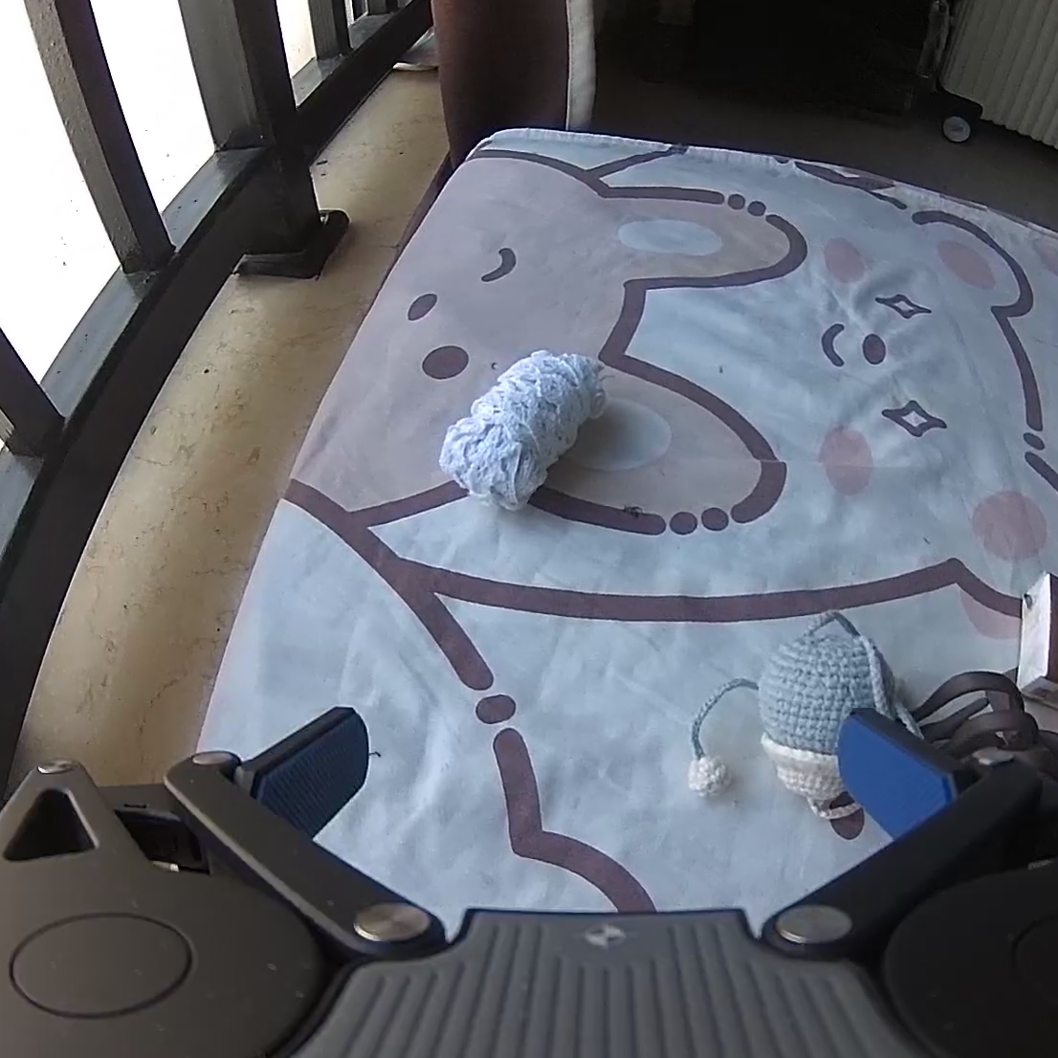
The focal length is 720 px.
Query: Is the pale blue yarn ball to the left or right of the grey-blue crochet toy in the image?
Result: left
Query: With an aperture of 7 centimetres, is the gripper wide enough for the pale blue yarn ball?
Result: Yes.
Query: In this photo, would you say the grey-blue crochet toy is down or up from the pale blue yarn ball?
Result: down
